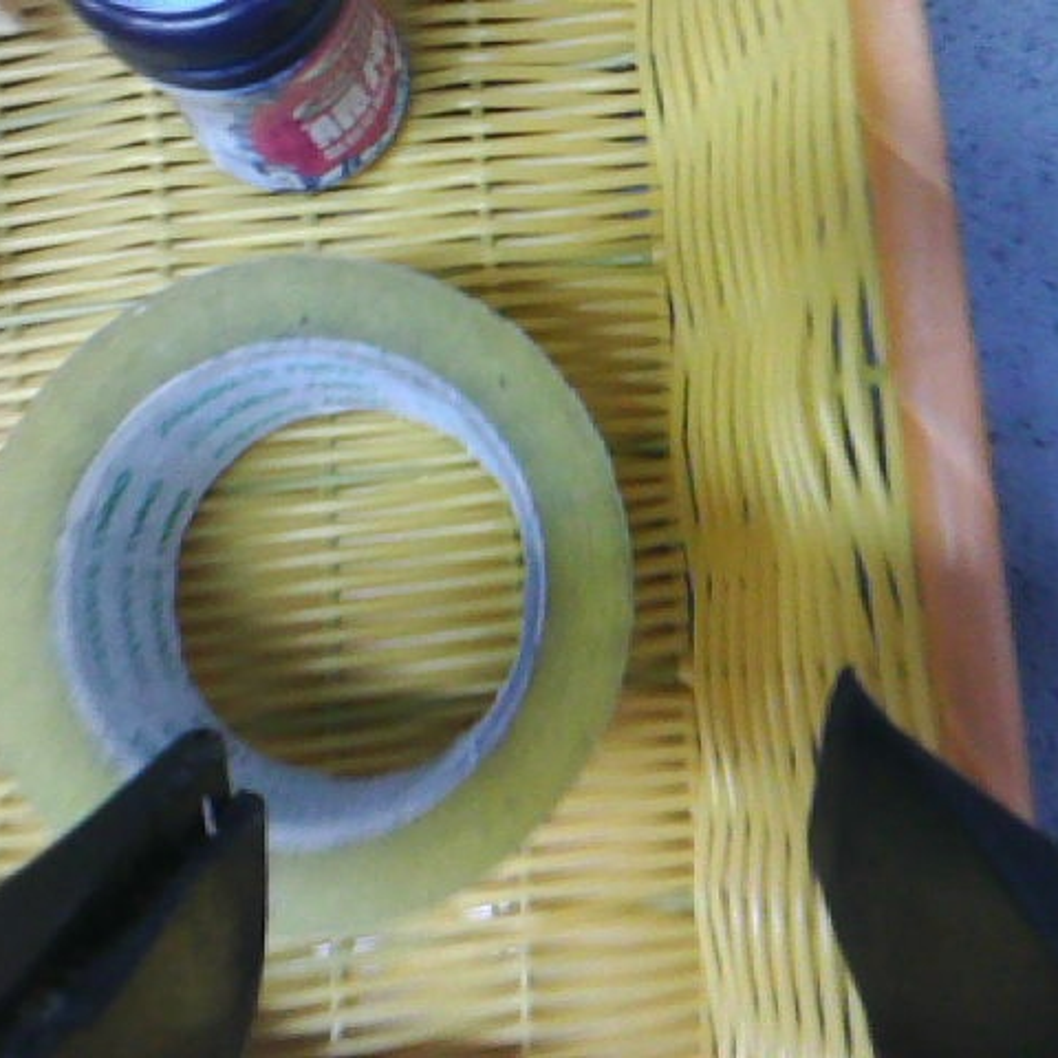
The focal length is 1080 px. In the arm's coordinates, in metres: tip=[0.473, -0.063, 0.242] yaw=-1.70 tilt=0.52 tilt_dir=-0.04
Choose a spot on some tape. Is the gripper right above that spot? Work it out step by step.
Tape: at (243, 351)
Where the gripper would land: (554, 759)
Offset right in the picture ≈ -0.052 m
Offset up in the picture ≈ 0.070 m
Picture right, in the arm's axes = (cos(yaw), sin(yaw)) = (cos(-1.70), sin(-1.70)) = (-0.129, -0.992)
Picture up, in the arm's axes = (-sin(yaw), cos(yaw)) = (0.992, -0.129)
Move = offset right × picture right + offset up × picture up = -0.052 × (-0.129, -0.992) + 0.070 × (0.992, -0.129) = (0.076, 0.043) m
Target = tip + move = (0.473, -0.063) + (0.076, 0.043) = (0.549, -0.020) m
Length of the move = √(0.076² + 0.043²) = 0.087 m
Lined up (within 0.02 m)? 0.087 ≥ 0.02, so no
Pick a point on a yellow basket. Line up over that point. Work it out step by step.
Yellow basket: at (651, 177)
Where the gripper would land: (554, 759)
Offset right in the picture ≈ 0.022 m
Offset up in the picture ≈ 0.120 m
Picture right, in the arm's axes = (cos(yaw), sin(yaw)) = (cos(-1.70), sin(-1.70)) = (-0.129, -0.992)
Picture up, in the arm's axes = (-sin(yaw), cos(yaw)) = (0.992, -0.129)
Move = offset right × picture right + offset up × picture up = 0.022 × (-0.129, -0.992) + 0.120 × (0.992, -0.129) = (0.116, -0.037) m
Target = tip + move = (0.473, -0.063) + (0.116, -0.037) = (0.589, -0.100) m
Length of the move = √(0.116² + (-0.037)²) = 0.122 m
Lined up to begin with (within 0.02 m)? 0.122 ≥ 0.02, so no
